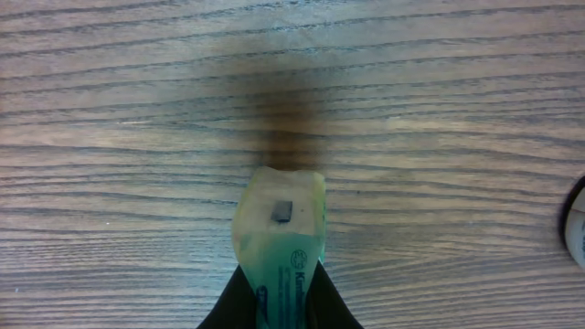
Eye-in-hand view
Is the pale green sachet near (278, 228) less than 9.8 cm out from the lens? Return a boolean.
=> true
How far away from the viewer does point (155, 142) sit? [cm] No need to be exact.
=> 13 cm
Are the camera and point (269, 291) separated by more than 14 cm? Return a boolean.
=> false
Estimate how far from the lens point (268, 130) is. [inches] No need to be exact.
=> 5 in
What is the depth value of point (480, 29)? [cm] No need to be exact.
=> 12 cm
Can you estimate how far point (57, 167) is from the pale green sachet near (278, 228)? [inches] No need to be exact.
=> 5 in
